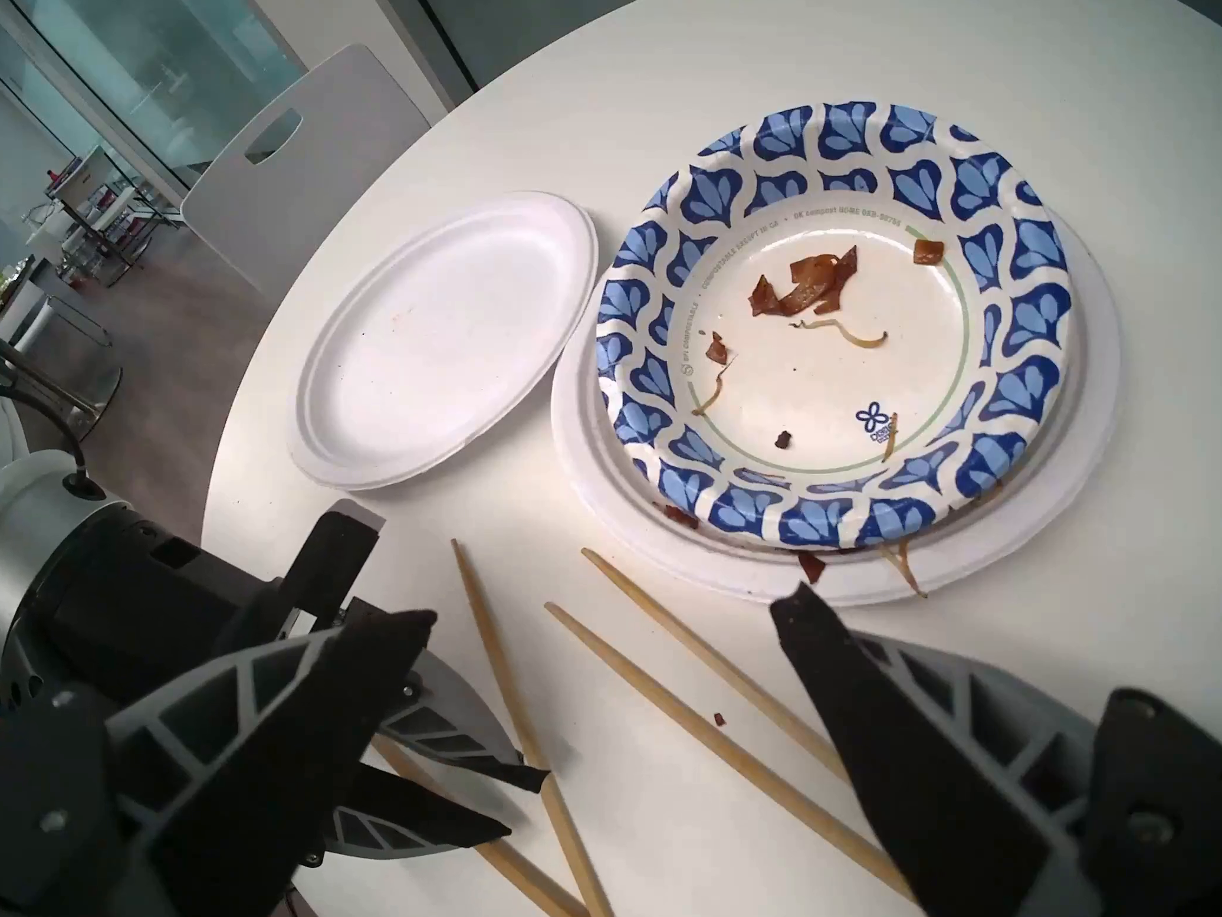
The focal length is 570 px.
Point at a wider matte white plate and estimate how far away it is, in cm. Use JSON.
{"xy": [436, 344], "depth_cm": 40.0}
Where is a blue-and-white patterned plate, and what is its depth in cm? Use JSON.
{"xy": [829, 177], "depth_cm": 23.7}
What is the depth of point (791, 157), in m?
0.234
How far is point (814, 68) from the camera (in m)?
0.397
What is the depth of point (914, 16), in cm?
38.8
